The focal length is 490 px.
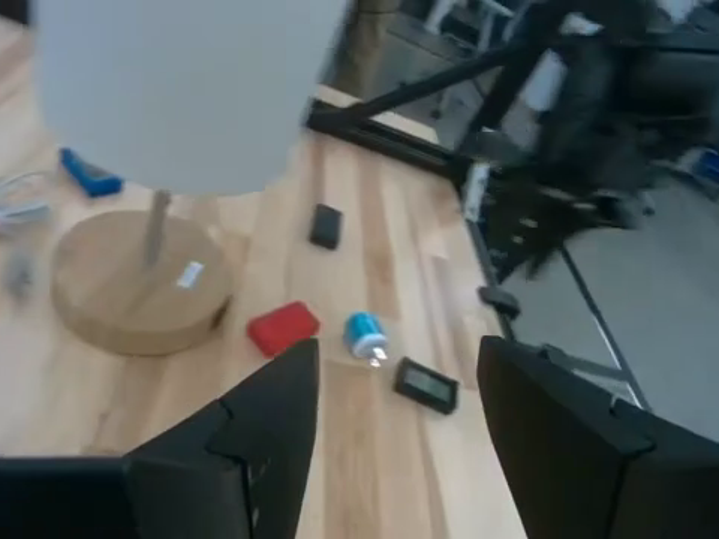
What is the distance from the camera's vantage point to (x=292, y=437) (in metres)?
0.08

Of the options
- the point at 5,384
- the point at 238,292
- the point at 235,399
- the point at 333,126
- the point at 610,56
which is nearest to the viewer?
the point at 235,399

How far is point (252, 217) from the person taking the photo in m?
0.56

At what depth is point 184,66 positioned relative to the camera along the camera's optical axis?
0.766 ft

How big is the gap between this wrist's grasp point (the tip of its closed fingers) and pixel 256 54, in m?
0.19

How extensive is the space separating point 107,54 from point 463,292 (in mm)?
494

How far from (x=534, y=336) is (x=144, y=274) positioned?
6.465 feet

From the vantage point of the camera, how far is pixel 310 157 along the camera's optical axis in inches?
28.23

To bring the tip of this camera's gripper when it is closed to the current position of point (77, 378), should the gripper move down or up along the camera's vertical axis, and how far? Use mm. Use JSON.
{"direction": "down", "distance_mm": 60}

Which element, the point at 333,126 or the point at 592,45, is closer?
the point at 592,45

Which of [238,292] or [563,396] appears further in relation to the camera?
[238,292]

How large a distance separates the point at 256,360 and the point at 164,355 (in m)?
0.08

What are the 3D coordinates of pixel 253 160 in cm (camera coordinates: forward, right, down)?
(28.7, -6.2, -6.4)

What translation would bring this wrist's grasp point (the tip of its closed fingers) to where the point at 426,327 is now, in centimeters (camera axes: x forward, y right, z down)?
(44.3, 6.5, 4.6)

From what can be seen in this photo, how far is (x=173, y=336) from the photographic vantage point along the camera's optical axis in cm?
38.2

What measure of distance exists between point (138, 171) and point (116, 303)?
150mm

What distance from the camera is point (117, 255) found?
40.4cm

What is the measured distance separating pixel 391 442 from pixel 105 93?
0.34m

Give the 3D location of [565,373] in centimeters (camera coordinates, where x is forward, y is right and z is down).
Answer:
(8.5, 3.6, 1.8)

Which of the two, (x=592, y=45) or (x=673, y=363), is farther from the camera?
(x=673, y=363)

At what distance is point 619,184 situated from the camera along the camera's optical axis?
376 mm

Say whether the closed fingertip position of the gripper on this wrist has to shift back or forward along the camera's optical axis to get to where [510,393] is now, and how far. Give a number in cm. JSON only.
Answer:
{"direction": "back", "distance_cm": 2.1}

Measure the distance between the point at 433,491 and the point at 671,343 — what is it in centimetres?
265.9

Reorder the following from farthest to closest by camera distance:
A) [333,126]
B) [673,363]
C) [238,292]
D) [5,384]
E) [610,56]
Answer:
[673,363] > [333,126] > [238,292] > [610,56] > [5,384]

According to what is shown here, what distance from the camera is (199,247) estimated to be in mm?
449

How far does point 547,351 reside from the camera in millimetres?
524

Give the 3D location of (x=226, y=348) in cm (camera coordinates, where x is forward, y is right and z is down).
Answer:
(42.5, -11.6, 6.9)
